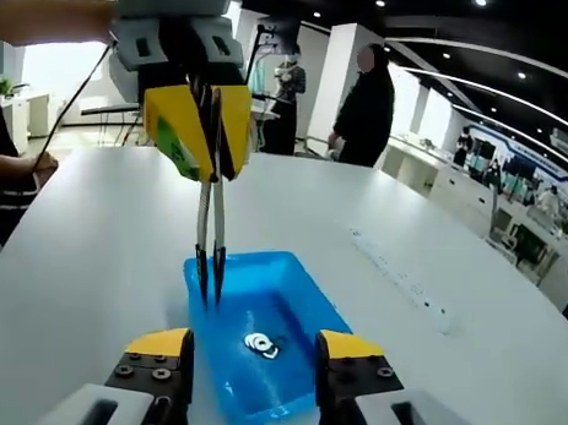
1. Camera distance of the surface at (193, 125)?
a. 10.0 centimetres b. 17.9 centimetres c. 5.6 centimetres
a.
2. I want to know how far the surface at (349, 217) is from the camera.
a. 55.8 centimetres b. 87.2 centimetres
a.
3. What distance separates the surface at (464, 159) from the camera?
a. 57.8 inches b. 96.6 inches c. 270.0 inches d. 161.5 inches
d.
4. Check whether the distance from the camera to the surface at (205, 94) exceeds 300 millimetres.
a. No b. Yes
a.
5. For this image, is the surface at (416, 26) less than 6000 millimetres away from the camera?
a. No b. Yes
b.
